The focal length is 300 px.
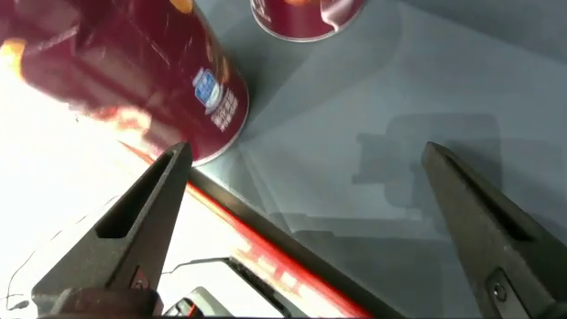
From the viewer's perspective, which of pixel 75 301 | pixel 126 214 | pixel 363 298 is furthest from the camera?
pixel 363 298

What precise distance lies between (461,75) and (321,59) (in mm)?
71

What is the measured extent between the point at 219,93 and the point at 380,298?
0.112 m

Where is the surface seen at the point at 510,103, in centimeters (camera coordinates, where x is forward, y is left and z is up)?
(14.4, -10.8, 2.7)

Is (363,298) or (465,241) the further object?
(363,298)

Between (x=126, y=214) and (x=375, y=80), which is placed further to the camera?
(x=375, y=80)

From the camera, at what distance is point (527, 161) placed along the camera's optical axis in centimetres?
13.5

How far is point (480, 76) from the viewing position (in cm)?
15.1

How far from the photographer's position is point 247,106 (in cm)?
16.2

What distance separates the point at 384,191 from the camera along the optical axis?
5.52 inches

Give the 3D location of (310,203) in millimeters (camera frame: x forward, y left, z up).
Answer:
(143, -13, -21)

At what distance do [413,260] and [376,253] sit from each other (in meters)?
0.016

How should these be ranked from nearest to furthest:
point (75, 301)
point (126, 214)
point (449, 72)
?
point (75, 301)
point (126, 214)
point (449, 72)

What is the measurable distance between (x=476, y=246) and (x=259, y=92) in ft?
0.399

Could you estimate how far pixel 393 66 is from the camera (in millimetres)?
159

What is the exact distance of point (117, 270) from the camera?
69 millimetres

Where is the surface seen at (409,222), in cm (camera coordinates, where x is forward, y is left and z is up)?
(13.4, -5.6, -2.8)

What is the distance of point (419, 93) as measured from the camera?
0.501ft

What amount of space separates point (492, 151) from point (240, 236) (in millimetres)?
125

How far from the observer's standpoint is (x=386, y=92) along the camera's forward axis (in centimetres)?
15.6

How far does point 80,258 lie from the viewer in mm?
70

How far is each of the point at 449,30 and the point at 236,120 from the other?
0.401ft

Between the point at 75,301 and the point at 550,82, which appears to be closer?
the point at 75,301
